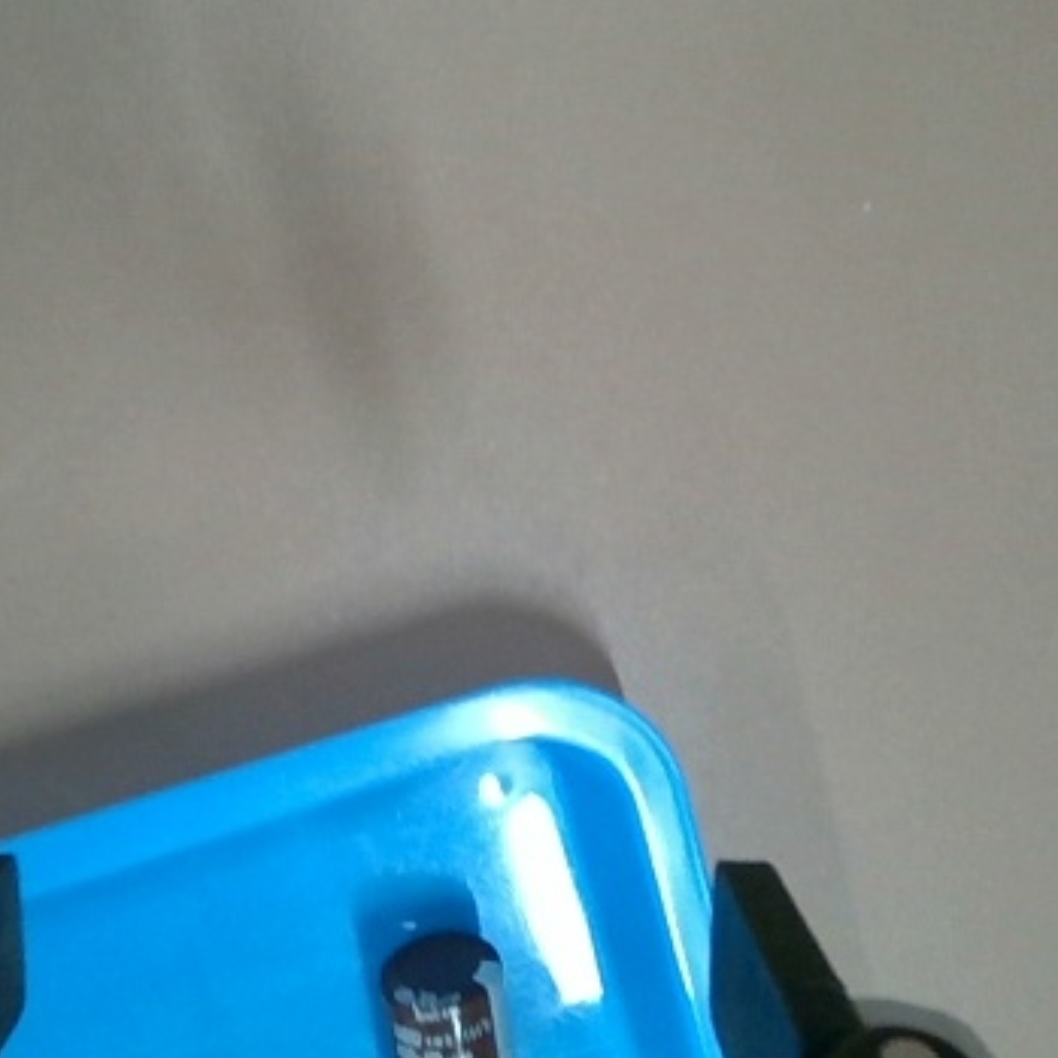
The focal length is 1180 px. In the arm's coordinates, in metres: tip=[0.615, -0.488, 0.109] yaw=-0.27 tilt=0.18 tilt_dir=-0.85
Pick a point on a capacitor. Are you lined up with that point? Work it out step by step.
Capacitor: pixel (447, 980)
Where the gripper would land: (321, 654)
Offset right in the image ≈ 0.026 m
Offset up in the image ≈ -0.074 m
Image right, in the arm's axes = (cos(yaw), sin(yaw)) = (cos(-0.27), sin(-0.27)) = (0.964, -0.267)
Image up, in the arm's axes = (-sin(yaw), cos(yaw)) = (0.267, 0.964)
Move = offset right × image right + offset up × image up = 0.026 × (0.964, -0.267) + (-0.074) × (0.267, 0.964) = (0.005, -0.078) m
Target = tip + move = (0.615, -0.488) + (0.005, -0.078) = (0.620, -0.566) m
Length of the move = √(0.005² + (-0.078)²) = 0.078 m
Lined up (within 0.02 m)? 0.078 ≥ 0.02, so no
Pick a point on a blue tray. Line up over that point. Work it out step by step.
Blue tray: pixel (219, 920)
Where the gripper would land: (321, 654)
Offset right in the image ≈ -0.027 m
Offset up in the image ≈ -0.065 m
Image right, in the arm's axes = (cos(yaw), sin(yaw)) = (cos(-0.27), sin(-0.27)) = (0.964, -0.267)
Image up, in the arm's axes = (-sin(yaw), cos(yaw)) = (0.267, 0.964)
Move = offset right × image right + offset up × image up = -0.027 × (0.964, -0.267) + (-0.065) × (0.267, 0.964) = (-0.043, -0.055) m
Target = tip + move = (0.615, -0.488) + (-0.043, -0.055) = (0.572, -0.543) m
Length of the move = √((-0.043)² + (-0.055)²) = 0.070 m
Lined up already (within 0.02 m)? 0.070 ≥ 0.02, so no
